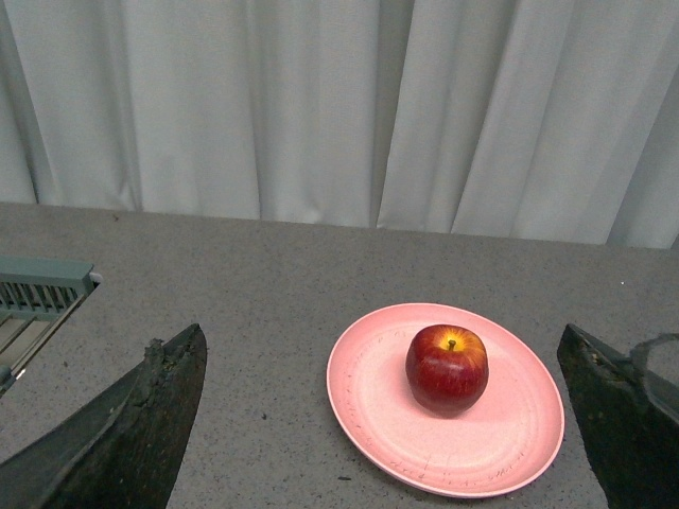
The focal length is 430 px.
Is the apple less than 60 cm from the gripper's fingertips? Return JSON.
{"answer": true}

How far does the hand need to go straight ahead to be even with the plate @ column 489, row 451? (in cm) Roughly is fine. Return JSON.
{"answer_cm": 16}

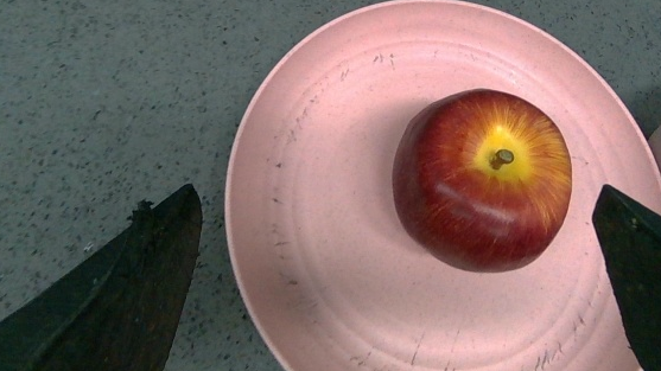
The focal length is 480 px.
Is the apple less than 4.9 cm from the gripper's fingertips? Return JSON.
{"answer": false}

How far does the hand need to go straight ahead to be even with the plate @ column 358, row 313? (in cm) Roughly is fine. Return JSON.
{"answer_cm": 7}

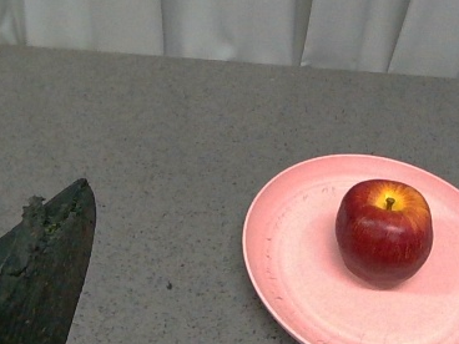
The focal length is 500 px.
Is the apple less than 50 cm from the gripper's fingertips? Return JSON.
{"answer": true}

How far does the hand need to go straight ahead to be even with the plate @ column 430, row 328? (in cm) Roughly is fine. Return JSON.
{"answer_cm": 17}

